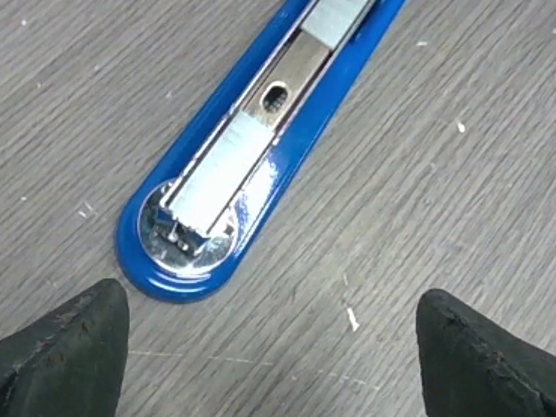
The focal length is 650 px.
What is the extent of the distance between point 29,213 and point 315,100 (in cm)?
9.2

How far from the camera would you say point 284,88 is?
18.5 centimetres

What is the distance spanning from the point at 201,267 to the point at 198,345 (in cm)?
2.3

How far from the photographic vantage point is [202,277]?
7.32 inches

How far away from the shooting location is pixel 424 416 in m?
0.196

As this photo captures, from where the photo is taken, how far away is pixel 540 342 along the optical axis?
0.211 m

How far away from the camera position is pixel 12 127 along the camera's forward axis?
0.191m

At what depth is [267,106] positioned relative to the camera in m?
0.183

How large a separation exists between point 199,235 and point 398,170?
0.263 feet

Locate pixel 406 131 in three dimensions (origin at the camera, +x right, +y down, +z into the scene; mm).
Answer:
(43, -26, 221)

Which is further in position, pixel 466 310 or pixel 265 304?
pixel 265 304

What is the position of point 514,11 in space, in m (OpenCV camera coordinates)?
(0.089, -0.074, 0.245)

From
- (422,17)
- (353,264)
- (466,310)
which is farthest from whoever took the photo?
(422,17)

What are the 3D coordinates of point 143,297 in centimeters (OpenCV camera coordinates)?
(-3.8, 2.6, 18.7)

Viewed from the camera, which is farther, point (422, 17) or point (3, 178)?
point (422, 17)

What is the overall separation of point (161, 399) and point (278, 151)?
0.259 feet

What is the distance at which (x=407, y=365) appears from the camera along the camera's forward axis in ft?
0.653

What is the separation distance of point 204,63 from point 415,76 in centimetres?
7.3

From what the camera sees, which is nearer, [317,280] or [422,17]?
[317,280]

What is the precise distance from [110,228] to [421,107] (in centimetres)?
11.1

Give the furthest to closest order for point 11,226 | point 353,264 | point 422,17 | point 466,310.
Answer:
1. point 422,17
2. point 353,264
3. point 11,226
4. point 466,310

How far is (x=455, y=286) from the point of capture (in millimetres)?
210

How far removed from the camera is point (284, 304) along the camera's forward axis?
0.195m
